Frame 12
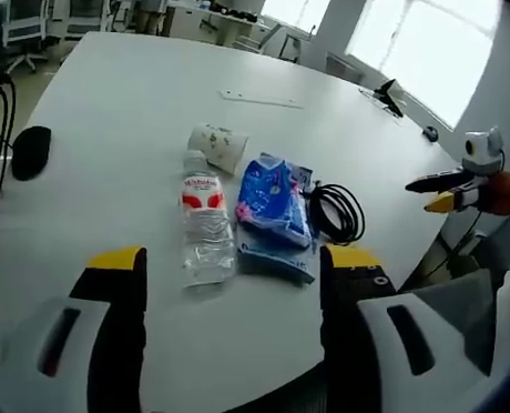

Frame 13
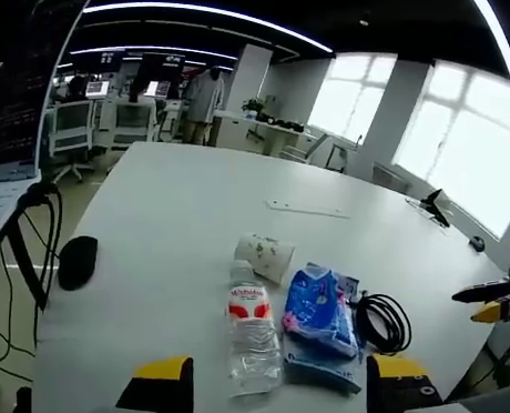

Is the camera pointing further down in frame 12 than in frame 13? yes
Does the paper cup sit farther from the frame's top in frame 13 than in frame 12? yes
